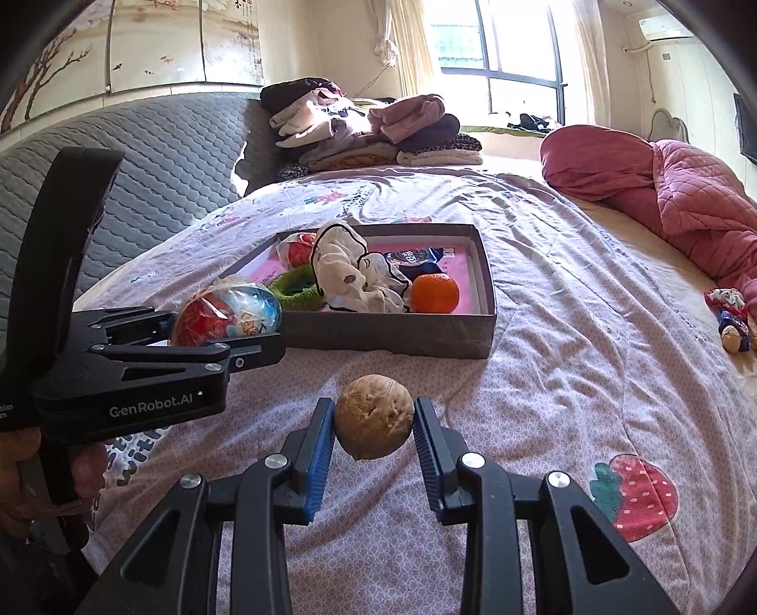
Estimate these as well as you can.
Width-wise, the walnut comes in at 1.2 in.
The walnut has a depth from the camera of 4.1 in.
